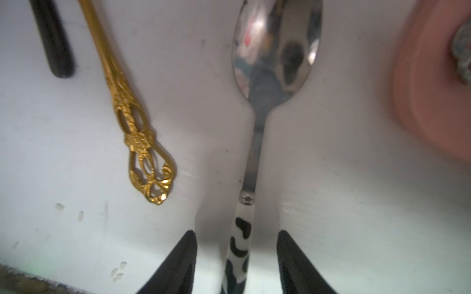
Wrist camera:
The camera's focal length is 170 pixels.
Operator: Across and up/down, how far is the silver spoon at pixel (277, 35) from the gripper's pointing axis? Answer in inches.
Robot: 0.7 inches right, 3.8 inches up
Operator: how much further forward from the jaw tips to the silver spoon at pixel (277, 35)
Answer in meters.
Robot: 0.026 meters
